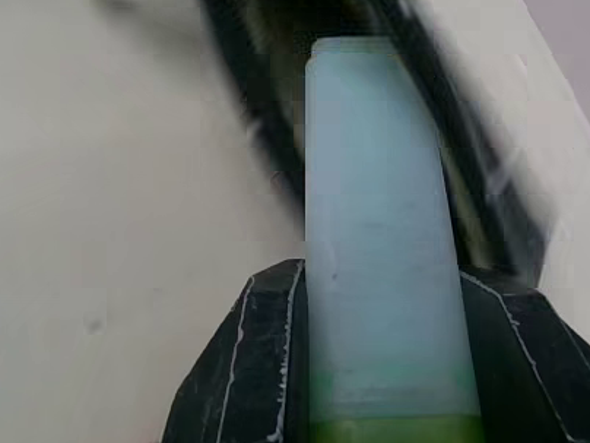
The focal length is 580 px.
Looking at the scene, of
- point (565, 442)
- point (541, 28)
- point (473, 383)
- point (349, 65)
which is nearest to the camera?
point (565, 442)

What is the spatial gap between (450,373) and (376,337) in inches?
0.44

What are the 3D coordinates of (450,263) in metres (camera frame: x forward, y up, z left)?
(0.087, -0.006, -0.024)

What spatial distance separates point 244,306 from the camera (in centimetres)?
7.8

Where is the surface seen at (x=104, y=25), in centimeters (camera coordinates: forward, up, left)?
(18.1, 6.0, 5.8)

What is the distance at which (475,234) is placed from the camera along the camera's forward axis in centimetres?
10.0

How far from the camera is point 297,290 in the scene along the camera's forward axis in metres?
0.083

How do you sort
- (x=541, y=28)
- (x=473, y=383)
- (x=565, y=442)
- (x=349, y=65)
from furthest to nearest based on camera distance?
1. (x=541, y=28)
2. (x=349, y=65)
3. (x=473, y=383)
4. (x=565, y=442)

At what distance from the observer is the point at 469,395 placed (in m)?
0.076

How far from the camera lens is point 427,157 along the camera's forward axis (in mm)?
97

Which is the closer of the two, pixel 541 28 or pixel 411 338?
pixel 411 338

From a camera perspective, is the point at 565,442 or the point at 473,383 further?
the point at 473,383

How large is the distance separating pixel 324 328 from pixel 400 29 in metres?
0.058

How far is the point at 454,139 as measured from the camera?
100mm

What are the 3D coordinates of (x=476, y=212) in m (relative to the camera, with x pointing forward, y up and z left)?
(0.100, 0.002, -0.032)

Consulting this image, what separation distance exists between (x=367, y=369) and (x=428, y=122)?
0.046m

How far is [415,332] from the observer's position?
0.264 ft

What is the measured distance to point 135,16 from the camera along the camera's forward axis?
18.5 cm

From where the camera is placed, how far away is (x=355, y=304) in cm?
8.4

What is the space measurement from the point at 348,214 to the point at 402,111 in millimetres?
23

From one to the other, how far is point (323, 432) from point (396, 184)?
0.133 feet

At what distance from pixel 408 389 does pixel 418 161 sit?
39 millimetres
